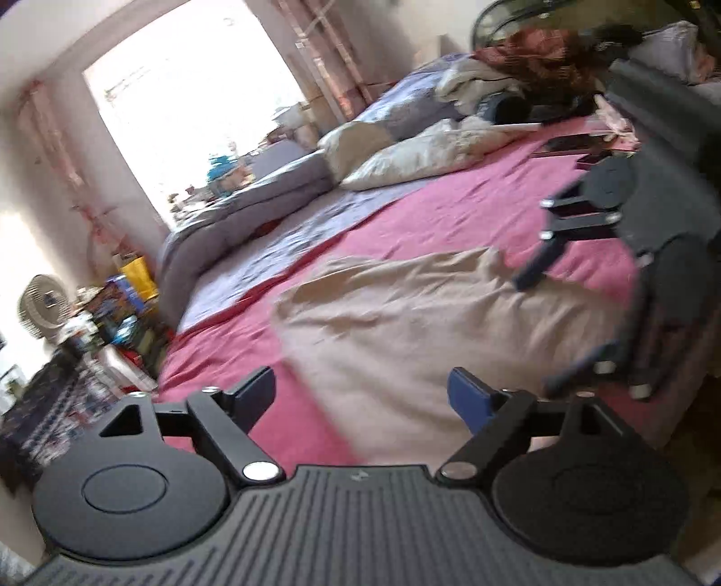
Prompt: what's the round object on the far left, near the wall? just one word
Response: fan

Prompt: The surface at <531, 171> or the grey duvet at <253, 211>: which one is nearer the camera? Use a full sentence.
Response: Between the surface at <531, 171> and the grey duvet at <253, 211>, the one that comes first in depth is the surface at <531, 171>.

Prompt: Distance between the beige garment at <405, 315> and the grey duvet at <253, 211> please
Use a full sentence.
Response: From the beige garment at <405, 315> to the grey duvet at <253, 211> it is 36 in.

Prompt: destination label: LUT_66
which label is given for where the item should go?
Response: it's LUT_66

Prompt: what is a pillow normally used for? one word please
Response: sleeping

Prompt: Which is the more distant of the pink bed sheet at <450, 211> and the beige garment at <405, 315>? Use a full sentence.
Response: Of the pink bed sheet at <450, 211> and the beige garment at <405, 315>, the more remote from the camera is the pink bed sheet.

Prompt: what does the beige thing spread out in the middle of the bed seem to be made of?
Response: it seems to be made of soft fabric.

